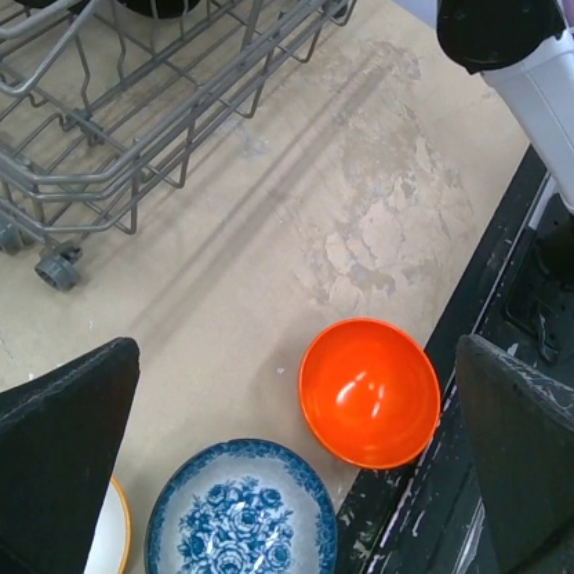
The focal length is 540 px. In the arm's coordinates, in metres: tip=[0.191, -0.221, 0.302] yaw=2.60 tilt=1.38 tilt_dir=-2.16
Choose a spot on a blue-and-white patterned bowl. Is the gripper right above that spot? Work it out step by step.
Blue-and-white patterned bowl: at (243, 516)
Going straight down, the gripper lands at: (201, 487)
Gap right in the image ≈ 0.033 m
Gap up in the image ≈ -0.015 m
Image right, in the arm's axes = (cos(yaw), sin(yaw)) = (cos(2.60), sin(2.60)) = (-0.857, 0.516)
Image up, in the arm's axes = (-sin(yaw), cos(yaw)) = (-0.516, -0.857)
Move = gap right * image right + gap up * image up = 0.033 * (-0.857, 0.516) + (-0.015) * (-0.516, -0.857) = (-0.021, 0.030) m
Goal = tip + move = (0.191, -0.221) + (-0.021, 0.030) = (0.170, -0.191) m
Distance to move = sqrt((-0.021)^2 + 0.030^2) = 0.037 m
Lined up (within 0.02 m)? 0.037 >= 0.02, so no
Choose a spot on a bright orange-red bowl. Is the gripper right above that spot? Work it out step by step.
Bright orange-red bowl: at (369, 384)
Going straight down, the gripper lands at: (201, 487)
Gap right in the image ≈ 0.125 m
Gap up in the image ≈ 0.083 m
Image right, in the arm's axes = (cos(yaw), sin(yaw)) = (cos(2.60), sin(2.60)) = (-0.857, 0.516)
Image up, in the arm's axes = (-sin(yaw), cos(yaw)) = (-0.516, -0.857)
Move = gap right * image right + gap up * image up = 0.125 * (-0.857, 0.516) + 0.083 * (-0.516, -0.857) = (-0.150, -0.007) m
Goal = tip + move = (0.191, -0.221) + (-0.150, -0.007) = (0.041, -0.228) m
Distance to move = sqrt((-0.150)^2 + (-0.007)^2) = 0.150 m
Lined up (within 0.02 m)? 0.150 >= 0.02, so no
